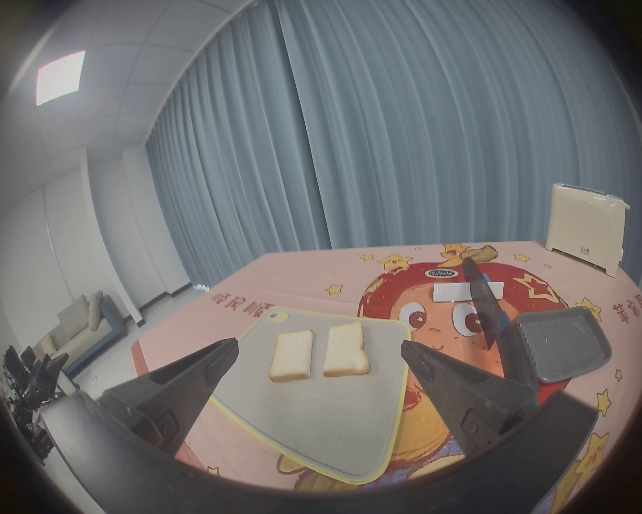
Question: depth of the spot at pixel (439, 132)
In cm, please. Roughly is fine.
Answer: Roughly 62 centimetres.

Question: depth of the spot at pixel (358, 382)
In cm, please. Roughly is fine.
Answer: Roughly 16 centimetres.

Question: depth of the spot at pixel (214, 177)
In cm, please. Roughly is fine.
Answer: Roughly 139 centimetres.

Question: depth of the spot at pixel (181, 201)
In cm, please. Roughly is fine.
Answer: Roughly 185 centimetres.

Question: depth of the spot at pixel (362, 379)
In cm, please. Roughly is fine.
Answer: Roughly 16 centimetres.

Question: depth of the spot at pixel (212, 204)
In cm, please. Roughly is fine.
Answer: Roughly 155 centimetres.

